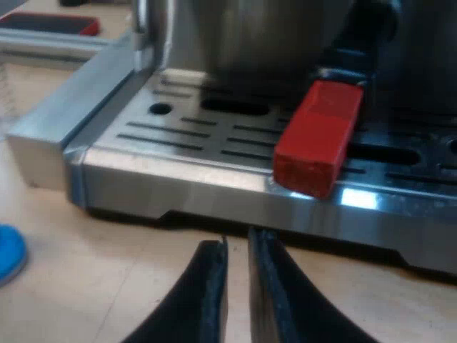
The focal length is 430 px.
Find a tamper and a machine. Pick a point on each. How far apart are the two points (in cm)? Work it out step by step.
Tamper: pixel (9, 251), depth ≈ 29.2 cm
Machine: pixel (178, 182), depth ≈ 28.9 cm
Difference in the image plane ≈ 12.1 cm
Depth difference = 29.2 - 28.9 = 0.3 cm
Distance = √(difference in the image plane² + depth difference²) = √(12.1² + 0.3²) = 12.1 cm
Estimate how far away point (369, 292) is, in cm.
27.7
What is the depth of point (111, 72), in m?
0.410
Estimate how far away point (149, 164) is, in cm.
29.7
